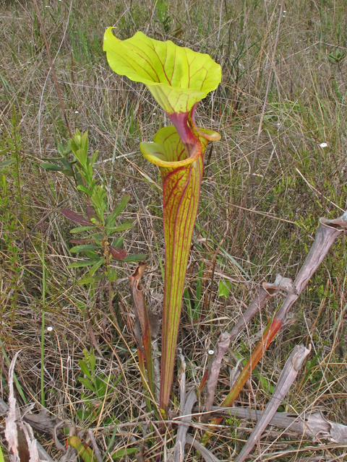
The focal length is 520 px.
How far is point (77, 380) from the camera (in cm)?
110.1
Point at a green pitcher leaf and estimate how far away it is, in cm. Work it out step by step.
Pixel: (175, 230)
Endpoints: (166, 408), (175, 128)
Size in the image = √((175 − 166)² + (408 − 128)²) = 280 px
Actual size ≈ 43.0 cm
Depth = focal length × actual size / size in the image = 520 × 43.0 / 280 = 79.9 cm
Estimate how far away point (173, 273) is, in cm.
81.6
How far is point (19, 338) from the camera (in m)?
1.148
